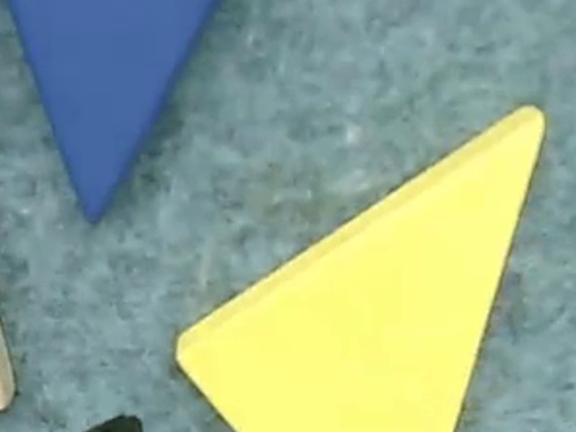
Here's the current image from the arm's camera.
Question: camera to the spot at (303, 175) distance pls
Answer: It's about 14.4 centimeters away.

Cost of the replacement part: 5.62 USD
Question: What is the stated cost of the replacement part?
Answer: The stated cost of the replacement part is 5.62 USD.

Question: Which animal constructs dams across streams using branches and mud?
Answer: The beaver.

Question: Say the depth of the spot at (445, 208).
Answer: 14.0 centimeters from the camera.

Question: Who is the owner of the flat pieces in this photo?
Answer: The photo cannot show that.

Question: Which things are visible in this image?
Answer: A yellow angular piece, a blue pointed piece, a mottled grey-green surface, a small part of a pale beige object and a small part of a dark object are visible.

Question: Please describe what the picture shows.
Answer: The picture shows a close view of a yellow piece and a blue pointed piece lying on a mottled grey-green surface, with small parts of other objects at the edges.

Question: What is the depth value of the yellow triangle at (381, 347)?
Answer: Depth: 14.6 centimeters.

